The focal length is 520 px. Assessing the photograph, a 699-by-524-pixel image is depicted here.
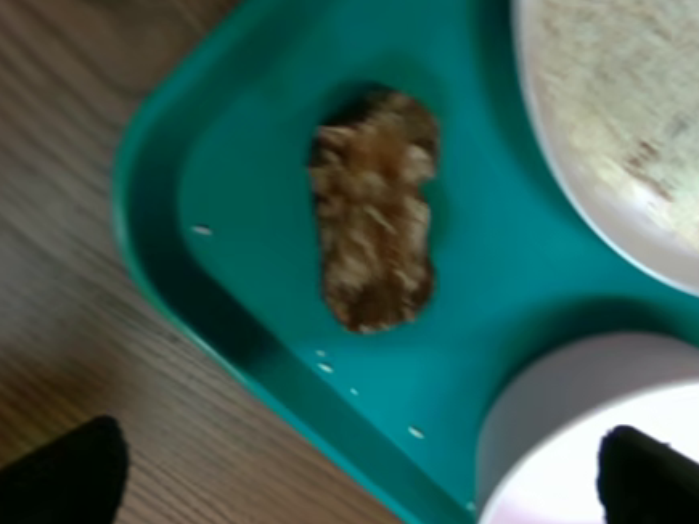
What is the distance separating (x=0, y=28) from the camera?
144 mm

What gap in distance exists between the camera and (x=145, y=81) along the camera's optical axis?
5.89 inches

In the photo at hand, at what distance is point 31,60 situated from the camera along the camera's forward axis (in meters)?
0.147

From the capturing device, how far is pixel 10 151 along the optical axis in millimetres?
157

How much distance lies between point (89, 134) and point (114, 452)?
101mm

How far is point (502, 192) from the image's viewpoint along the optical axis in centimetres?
16.1

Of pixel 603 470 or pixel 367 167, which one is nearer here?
pixel 603 470

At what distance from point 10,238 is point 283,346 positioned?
3.66 inches

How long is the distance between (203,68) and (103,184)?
54 mm

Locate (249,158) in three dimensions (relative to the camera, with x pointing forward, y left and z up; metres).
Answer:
(0.156, 0.029, 0.031)

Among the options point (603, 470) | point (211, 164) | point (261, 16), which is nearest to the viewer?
point (603, 470)

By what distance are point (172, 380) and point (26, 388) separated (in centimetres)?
5.2

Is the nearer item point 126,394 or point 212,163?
point 212,163

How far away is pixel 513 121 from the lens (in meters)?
0.153

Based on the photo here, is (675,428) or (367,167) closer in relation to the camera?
(367,167)

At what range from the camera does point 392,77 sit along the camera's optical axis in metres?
0.148

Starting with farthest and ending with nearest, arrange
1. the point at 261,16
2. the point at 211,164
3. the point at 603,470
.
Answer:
the point at 211,164, the point at 261,16, the point at 603,470

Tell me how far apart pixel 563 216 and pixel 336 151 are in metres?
0.078

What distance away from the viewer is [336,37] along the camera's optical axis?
14.4 centimetres

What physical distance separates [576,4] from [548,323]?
0.100 meters

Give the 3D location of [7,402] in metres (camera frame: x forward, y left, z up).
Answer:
(0.191, 0.124, -0.051)

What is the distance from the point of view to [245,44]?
0.440 ft

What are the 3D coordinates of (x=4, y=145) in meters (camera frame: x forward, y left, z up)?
(0.156, 0.102, 0.034)
